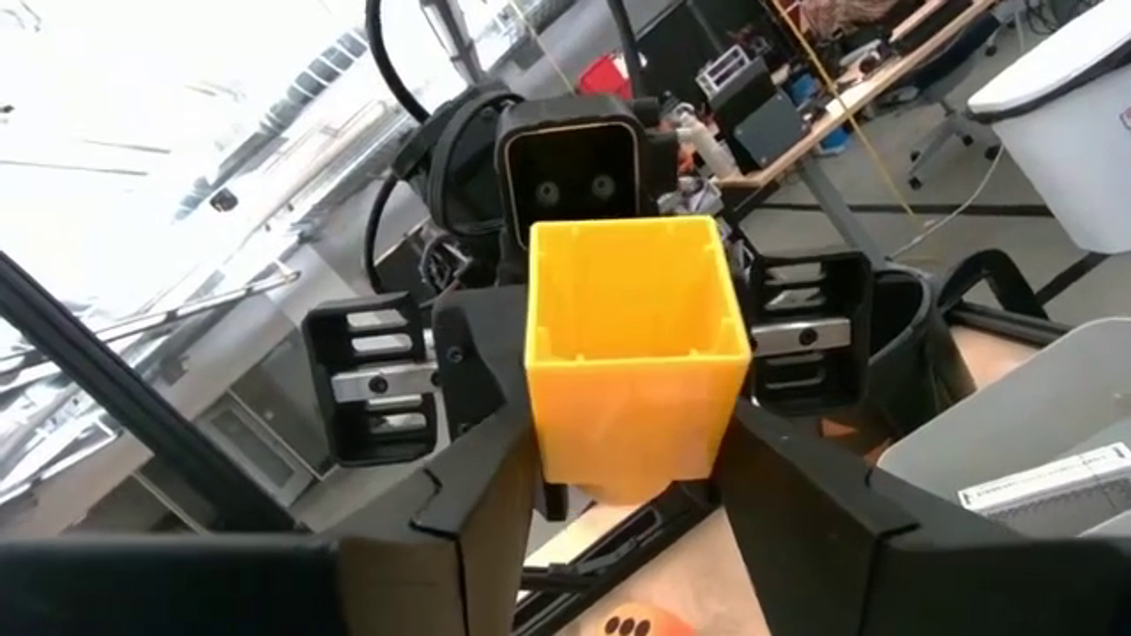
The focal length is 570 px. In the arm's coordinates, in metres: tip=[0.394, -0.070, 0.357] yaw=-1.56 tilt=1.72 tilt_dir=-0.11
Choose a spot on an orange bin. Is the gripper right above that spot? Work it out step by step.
Orange bin: at (638, 345)
Spot straight below the gripper: (623, 418)
Offset right in the picture ≈ 0.010 m
Offset up in the picture ≈ 0.004 m
Picture right, in the arm's axes = (cos(yaw), sin(yaw)) = (cos(-1.56), sin(-1.56)) = (0.011, -1.000)
Picture up, in the arm's axes = (-sin(yaw), cos(yaw)) = (1.000, 0.011)
Move = offset right × picture right + offset up × picture up = 0.010 × (0.011, -1.000) + 0.004 × (1.000, 0.011) = (0.004, -0.010) m
Goal = tip + move = (0.394, -0.070) + (0.004, -0.010) = (0.398, -0.080) m
Length of the move = √(0.004² + (-0.010)²) = 0.011 m
Lined up (within 0.02 m)? 0.011 < 0.02, so yes
